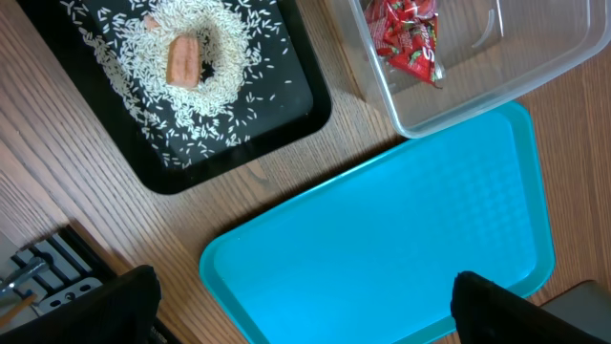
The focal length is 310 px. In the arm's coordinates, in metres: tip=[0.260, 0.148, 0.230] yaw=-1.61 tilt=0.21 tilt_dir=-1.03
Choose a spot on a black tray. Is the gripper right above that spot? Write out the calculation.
Black tray: pixel (283, 125)
Going straight down, the gripper lands at: (266, 128)
Error right in the picture ≈ 0.017 m
Error up in the picture ≈ 0.004 m
Picture right, in the arm's axes = (cos(yaw), sin(yaw)) = (cos(-1.61), sin(-1.61)) = (-0.039, -0.999)
Picture up, in the arm's axes = (-sin(yaw), cos(yaw)) = (0.999, -0.039)
Move = error right × picture right + error up × picture up = 0.017 × (-0.039, -0.999) + 0.004 × (0.999, -0.039) = (0.003, -0.017) m
New position = tip + move = (0.260, 0.148) + (0.003, -0.017) = (0.263, 0.131) m
Length of the move = √(0.003² + (-0.017)²) = 0.017 m
Lined up (within 0.02 m)? 0.017 < 0.02, so yes
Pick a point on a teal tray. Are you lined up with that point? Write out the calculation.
Teal tray: pixel (331, 272)
Going straight down, the gripper lands at: (266, 128)
Error right in the picture ≈ 0.074 m
Error up in the picture ≈ -0.185 m
Picture right, in the arm's axes = (cos(yaw), sin(yaw)) = (cos(-1.61), sin(-1.61)) = (-0.039, -0.999)
Picture up, in the arm's axes = (-sin(yaw), cos(yaw)) = (0.999, -0.039)
Move = error right × picture right + error up × picture up = 0.074 × (-0.039, -0.999) + (-0.185) × (0.999, -0.039) = (-0.188, -0.067) m
New position = tip + move = (0.260, 0.148) + (-0.188, -0.067) = (0.072, 0.081) m
Length of the move = √((-0.188)² + (-0.067)²) = 0.200 m
Lined up (within 0.02 m)? 0.200 ≥ 0.02, so no
